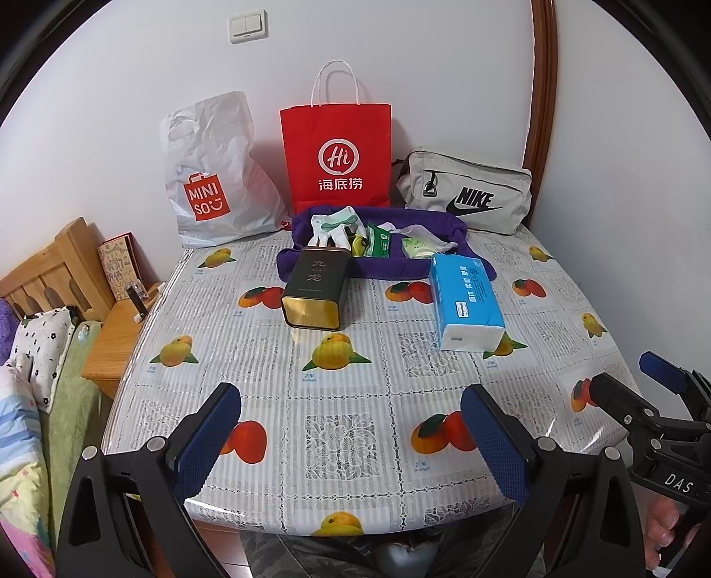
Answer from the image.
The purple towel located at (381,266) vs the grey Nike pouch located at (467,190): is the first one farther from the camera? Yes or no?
No

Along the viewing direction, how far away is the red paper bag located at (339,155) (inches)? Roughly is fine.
20 inches

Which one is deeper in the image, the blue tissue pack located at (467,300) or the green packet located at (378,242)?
The green packet

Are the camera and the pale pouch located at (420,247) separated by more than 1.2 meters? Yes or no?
No

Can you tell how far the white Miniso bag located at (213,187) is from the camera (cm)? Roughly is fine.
44 centimeters

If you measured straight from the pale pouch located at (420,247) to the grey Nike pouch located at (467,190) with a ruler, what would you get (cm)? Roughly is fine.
23 centimeters

